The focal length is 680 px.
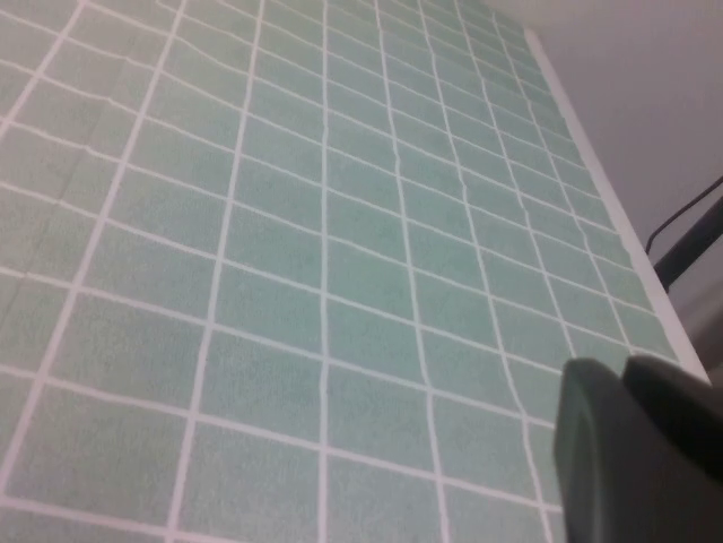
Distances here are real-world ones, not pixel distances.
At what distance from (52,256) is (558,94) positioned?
1.762 ft

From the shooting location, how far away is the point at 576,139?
1.979ft

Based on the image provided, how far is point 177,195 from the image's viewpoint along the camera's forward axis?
313mm

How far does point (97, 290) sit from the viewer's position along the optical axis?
256 millimetres

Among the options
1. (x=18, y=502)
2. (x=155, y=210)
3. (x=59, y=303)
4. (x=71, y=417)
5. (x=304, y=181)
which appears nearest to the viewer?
(x=18, y=502)

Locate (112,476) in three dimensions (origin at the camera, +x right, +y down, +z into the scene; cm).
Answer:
(-7.6, 5.8, 21.1)

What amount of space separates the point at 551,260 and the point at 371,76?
7.29 inches

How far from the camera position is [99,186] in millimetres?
293

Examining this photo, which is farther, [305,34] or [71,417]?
[305,34]

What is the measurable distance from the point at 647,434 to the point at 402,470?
0.604ft

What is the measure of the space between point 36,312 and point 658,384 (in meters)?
0.205

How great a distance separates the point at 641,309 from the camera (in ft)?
1.478

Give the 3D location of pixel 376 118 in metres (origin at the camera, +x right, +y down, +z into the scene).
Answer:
(0.012, -0.111, 0.455)

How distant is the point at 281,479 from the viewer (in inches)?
9.41

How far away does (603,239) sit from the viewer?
0.496 metres

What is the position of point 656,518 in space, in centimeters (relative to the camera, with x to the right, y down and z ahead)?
(3.2, 2.5, 7.4)

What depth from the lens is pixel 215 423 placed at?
0.241 meters

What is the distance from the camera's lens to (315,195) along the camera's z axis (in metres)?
0.364

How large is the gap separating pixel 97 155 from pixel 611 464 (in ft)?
0.906

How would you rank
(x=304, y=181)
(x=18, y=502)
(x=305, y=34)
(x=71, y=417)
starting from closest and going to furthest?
1. (x=18, y=502)
2. (x=71, y=417)
3. (x=304, y=181)
4. (x=305, y=34)

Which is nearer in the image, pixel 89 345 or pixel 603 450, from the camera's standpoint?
pixel 603 450

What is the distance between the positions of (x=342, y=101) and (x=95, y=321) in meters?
0.257

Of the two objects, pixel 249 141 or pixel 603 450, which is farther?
pixel 249 141
